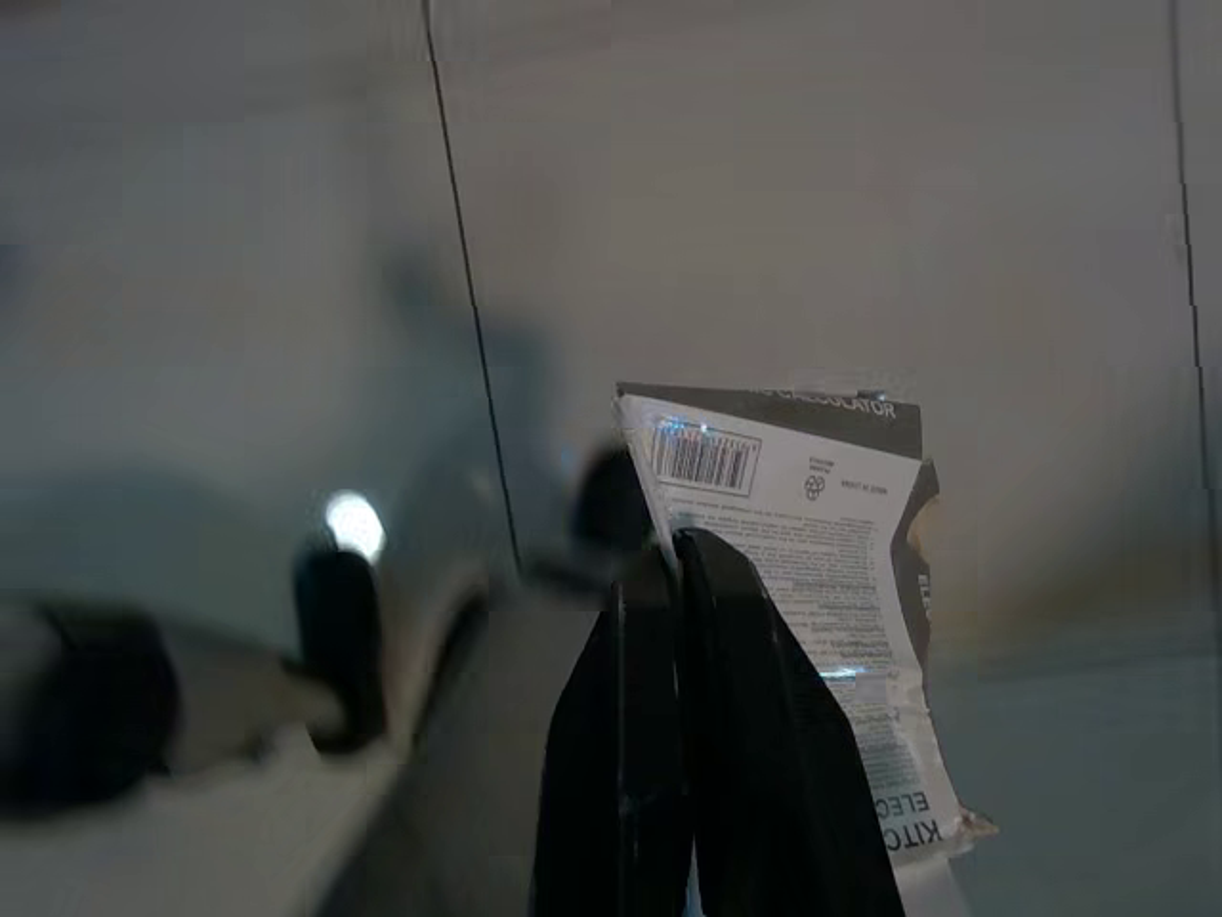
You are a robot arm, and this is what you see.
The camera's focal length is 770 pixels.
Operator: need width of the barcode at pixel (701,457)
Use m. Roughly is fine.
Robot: roughly 0.01m
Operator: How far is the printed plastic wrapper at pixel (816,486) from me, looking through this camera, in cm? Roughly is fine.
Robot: roughly 14cm
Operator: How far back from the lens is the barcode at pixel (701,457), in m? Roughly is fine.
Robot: roughly 0.13m
